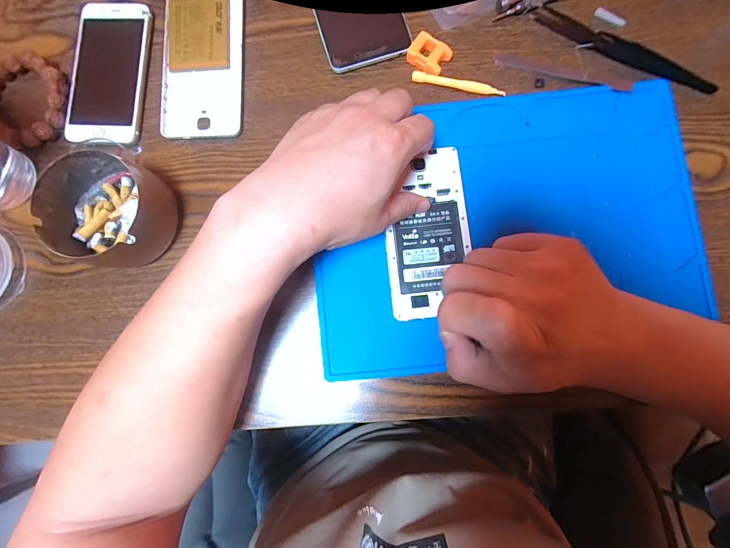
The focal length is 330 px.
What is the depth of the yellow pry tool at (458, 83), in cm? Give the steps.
Opposite edges: (411, 75), (505, 93)
Physical span parallel to the image plane ≈ 8.5 cm
Span in the image = √((505 − 411)² + (93 − 75)²) = 96 px
Distance = focal length × physical span ÷ span in the image = 330 × 8.5 ÷ 96 = 29.2 cm
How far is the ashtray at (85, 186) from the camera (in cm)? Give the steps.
Opposite edges: (30, 209), (178, 210)
Physical span parallel to the image plane ≈ 12.0 cm
Span in the image = √((178 − 30)² + (210 − 209)²) = 148 px
Distance = focal length × physical span ÷ span in the image = 330 × 12.0 ÷ 148 = 26.8 cm
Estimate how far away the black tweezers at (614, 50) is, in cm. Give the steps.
Opposite edges: (533, 13), (716, 89)
Physical span parallel to the image plane ≈ 17.6 cm
Span in the image = √((716 − 533)² + (89 − 13)²) = 198 px
Distance = focal length × physical span ÷ span in the image = 330 × 17.6 ÷ 198 = 29.3 cm
